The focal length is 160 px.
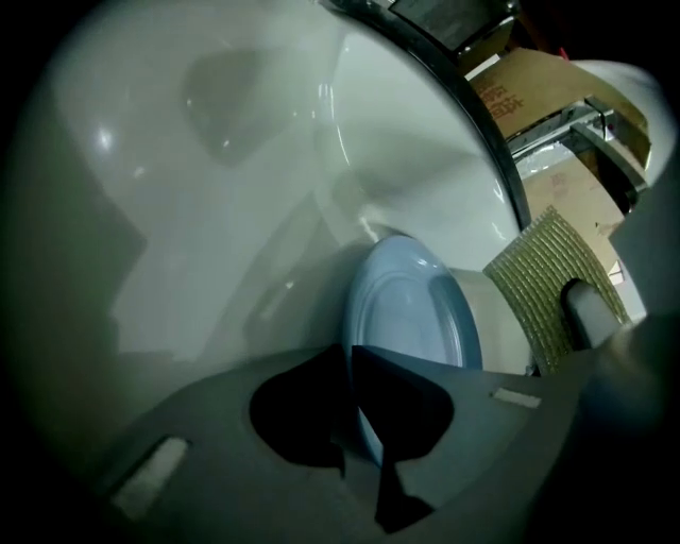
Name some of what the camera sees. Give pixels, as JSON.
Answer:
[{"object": "pale sink wall", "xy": [214, 213]}, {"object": "plate", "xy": [409, 308]}, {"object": "scrubber", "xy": [542, 282]}]

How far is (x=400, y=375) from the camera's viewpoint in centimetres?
6.2

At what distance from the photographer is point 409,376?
2.32 inches
